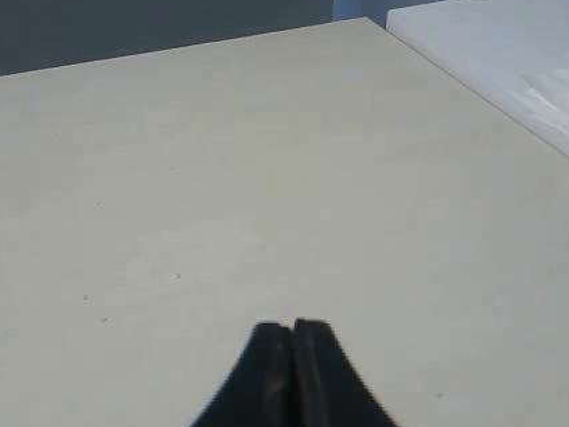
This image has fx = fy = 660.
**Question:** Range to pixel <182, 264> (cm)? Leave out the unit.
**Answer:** 40.1

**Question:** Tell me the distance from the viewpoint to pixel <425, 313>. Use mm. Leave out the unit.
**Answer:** 358

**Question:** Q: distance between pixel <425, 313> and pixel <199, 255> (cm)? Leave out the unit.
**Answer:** 14.0

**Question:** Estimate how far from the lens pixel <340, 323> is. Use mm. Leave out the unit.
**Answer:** 355

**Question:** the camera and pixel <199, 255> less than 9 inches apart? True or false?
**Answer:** false

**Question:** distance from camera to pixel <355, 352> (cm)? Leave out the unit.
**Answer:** 34.0

